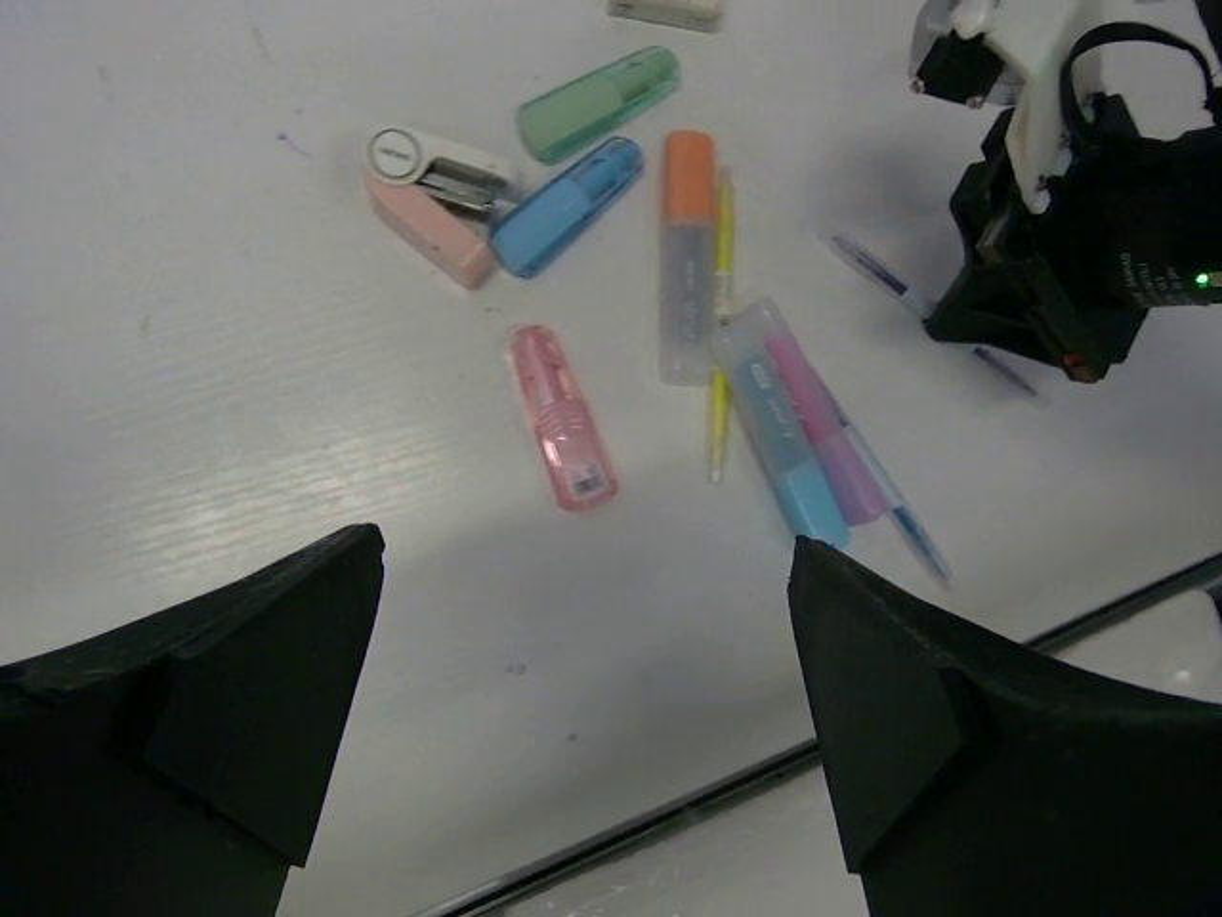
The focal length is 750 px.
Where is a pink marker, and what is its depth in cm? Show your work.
Location: (583, 482)
Edges: (525, 327), (593, 506)
Size in the image = √((593 − 525)² + (506 − 327)²) = 191 px
Actual size ≈ 8.4 cm
Distance = focal length × actual size / size in the image = 750 × 8.4 / 191 = 33.0 cm
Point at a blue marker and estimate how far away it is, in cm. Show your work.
Location: (548, 220)
Edges: (551, 184), (587, 226)
Size in the image = √((587 − 551)² + (226 − 184)²) = 55 px
Actual size ≈ 2.4 cm
Distance = focal length × actual size / size in the image = 750 × 2.4 / 55 = 32.7 cm
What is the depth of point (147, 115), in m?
0.310
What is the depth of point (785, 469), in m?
0.344
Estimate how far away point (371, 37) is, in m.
0.332
